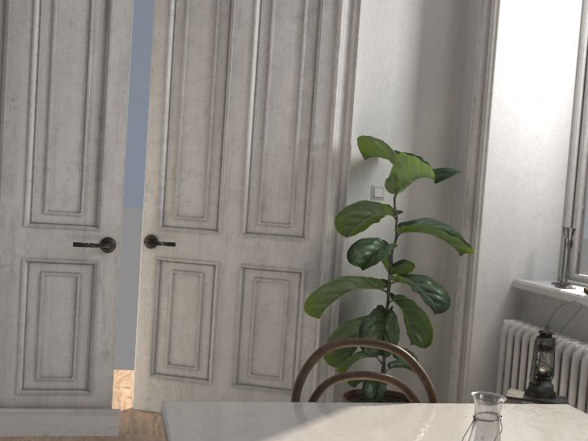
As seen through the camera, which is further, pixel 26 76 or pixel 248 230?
pixel 248 230

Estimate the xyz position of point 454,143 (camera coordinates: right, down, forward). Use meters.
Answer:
(0.89, -0.43, 4.02)

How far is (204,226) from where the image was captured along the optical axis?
158 inches

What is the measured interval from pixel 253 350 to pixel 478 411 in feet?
9.59

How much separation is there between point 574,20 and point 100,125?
2.48m

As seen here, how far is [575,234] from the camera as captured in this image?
3.73m

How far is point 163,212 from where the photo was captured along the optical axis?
404cm

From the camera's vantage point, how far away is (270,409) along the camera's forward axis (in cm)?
171

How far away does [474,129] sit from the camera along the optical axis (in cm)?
375

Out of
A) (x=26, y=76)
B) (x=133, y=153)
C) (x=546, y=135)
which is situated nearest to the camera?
(x=26, y=76)

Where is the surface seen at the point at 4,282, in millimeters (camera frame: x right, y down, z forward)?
(-1453, 309, 3507)

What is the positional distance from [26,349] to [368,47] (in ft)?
7.84

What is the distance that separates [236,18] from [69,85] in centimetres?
99

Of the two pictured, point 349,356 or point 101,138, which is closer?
point 101,138

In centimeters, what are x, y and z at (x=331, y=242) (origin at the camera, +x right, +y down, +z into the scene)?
(20, 12, 388)

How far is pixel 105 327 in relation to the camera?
364cm

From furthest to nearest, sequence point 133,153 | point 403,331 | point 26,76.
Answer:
point 133,153 > point 403,331 > point 26,76

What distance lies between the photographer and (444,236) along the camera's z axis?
355cm

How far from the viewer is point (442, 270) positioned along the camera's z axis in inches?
159

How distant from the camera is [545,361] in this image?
2.73m

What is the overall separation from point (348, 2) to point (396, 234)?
1.28 m

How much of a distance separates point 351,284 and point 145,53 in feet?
135
